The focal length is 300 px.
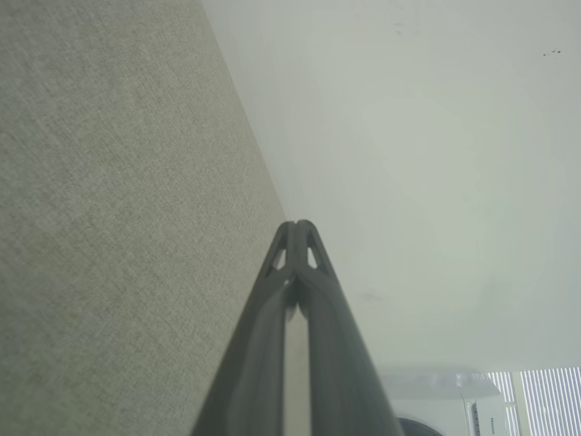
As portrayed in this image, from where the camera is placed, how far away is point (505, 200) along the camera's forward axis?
642 millimetres

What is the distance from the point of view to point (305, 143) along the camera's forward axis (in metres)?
0.638

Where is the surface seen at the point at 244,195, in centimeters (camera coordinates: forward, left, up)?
(32.8, 4.9, 2.5)

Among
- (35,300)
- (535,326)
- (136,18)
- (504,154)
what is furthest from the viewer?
(535,326)

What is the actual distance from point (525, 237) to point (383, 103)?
50.5cm

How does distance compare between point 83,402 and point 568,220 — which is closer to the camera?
point 83,402

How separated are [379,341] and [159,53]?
1.106 meters

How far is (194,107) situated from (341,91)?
0.379m

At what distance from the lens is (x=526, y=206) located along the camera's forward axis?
0.643 m

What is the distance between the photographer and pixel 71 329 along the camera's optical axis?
149 millimetres

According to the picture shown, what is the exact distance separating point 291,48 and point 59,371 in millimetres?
552

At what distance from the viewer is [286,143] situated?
645 mm

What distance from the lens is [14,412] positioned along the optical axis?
0.414 feet

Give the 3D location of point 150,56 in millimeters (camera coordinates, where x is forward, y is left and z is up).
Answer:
(216, 102, 119)

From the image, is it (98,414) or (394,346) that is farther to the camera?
(394,346)

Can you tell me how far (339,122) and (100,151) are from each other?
0.499 m

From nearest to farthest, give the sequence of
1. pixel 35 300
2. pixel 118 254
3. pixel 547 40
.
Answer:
pixel 35 300 → pixel 118 254 → pixel 547 40

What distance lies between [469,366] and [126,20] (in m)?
1.256

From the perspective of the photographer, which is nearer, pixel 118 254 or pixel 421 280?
pixel 118 254

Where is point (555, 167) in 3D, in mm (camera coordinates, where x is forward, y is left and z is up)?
(575, -562, 107)

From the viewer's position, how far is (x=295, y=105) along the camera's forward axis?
1.932 ft

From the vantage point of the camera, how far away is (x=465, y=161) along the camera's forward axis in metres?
0.604

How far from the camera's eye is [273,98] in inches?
23.17
